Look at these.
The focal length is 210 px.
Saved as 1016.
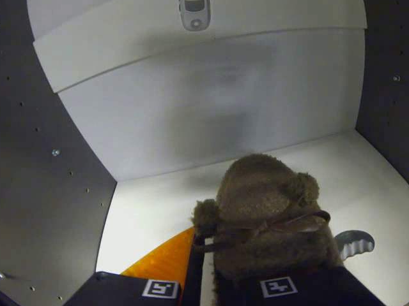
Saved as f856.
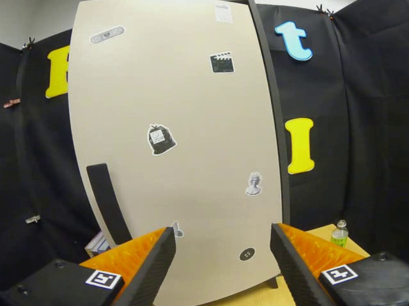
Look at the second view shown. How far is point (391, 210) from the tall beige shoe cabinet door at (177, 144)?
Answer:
~107.0 centimeters.
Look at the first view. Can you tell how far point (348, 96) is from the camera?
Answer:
~19.3 centimeters.
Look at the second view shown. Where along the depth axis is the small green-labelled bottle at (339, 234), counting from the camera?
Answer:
~52.8 centimeters.
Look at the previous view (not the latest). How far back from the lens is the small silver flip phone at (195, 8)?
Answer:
~13.0 centimeters.
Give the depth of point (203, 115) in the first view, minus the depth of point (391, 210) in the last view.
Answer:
-47.1 centimeters.
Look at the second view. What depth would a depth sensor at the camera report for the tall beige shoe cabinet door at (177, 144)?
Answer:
~30.8 centimeters.
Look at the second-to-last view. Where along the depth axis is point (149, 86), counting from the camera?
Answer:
~18.1 centimeters.
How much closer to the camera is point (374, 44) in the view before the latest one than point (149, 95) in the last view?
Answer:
15.6 centimeters.
